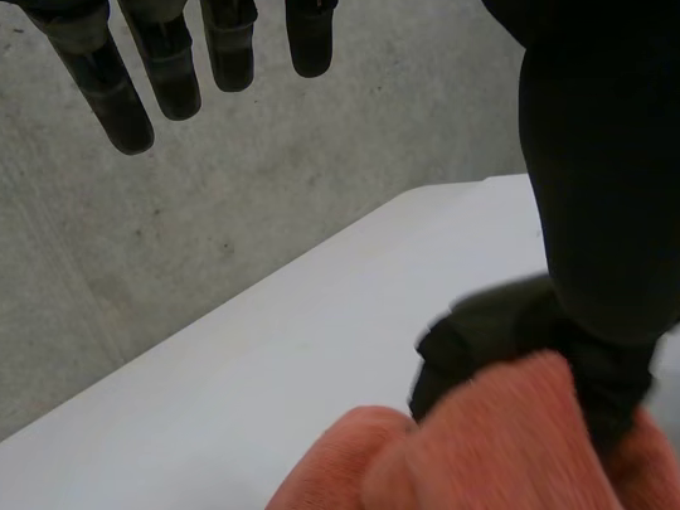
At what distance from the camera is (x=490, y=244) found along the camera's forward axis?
2.045 feet

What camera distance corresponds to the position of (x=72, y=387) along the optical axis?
2.031 feet

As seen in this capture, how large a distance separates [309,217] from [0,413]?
52.4 cm

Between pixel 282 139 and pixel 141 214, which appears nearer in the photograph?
pixel 141 214

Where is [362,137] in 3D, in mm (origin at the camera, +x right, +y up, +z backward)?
(41, 221, -940)

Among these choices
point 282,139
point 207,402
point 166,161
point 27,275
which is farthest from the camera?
point 282,139

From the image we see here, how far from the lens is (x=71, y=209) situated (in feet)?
2.006

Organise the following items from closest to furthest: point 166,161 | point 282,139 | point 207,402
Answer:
1. point 207,402
2. point 166,161
3. point 282,139

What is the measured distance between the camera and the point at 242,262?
2.557 ft

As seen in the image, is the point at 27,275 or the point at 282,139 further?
the point at 282,139

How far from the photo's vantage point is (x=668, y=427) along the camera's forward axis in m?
0.295

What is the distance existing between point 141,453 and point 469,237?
0.469m

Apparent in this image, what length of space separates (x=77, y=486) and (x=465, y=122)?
1030 mm

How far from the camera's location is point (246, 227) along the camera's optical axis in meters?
0.782

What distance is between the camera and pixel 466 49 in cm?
114.8

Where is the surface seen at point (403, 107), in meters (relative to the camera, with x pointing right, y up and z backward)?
(0.129, 0.300, -1.014)

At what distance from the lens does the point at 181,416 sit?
48.0 cm

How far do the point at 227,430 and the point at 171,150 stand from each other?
1.392 ft

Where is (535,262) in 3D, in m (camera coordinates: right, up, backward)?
(0.211, -0.008, -0.539)

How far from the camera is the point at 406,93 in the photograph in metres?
1.018

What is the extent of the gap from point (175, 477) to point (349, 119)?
2.287ft

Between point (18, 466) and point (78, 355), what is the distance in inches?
6.08

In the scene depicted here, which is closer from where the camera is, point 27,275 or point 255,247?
point 27,275
